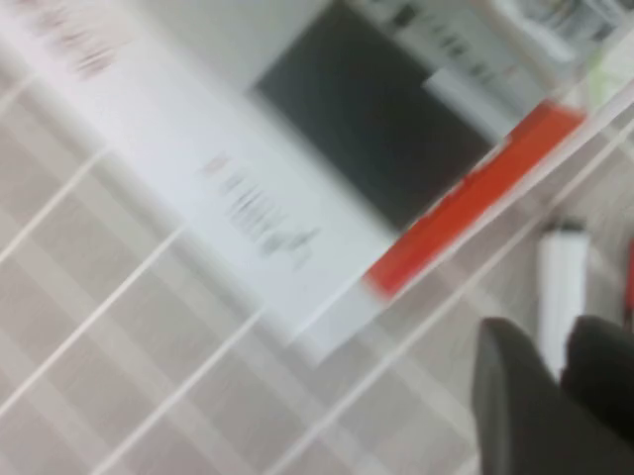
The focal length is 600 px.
1. is there a white pen here
(Y/N)
Y.
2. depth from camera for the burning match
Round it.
Can't see any burning match.
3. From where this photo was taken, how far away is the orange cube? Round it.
Not in the image.
4. Estimate depth: the spot at column 328, row 458. Round it.
Around 23 centimeters.
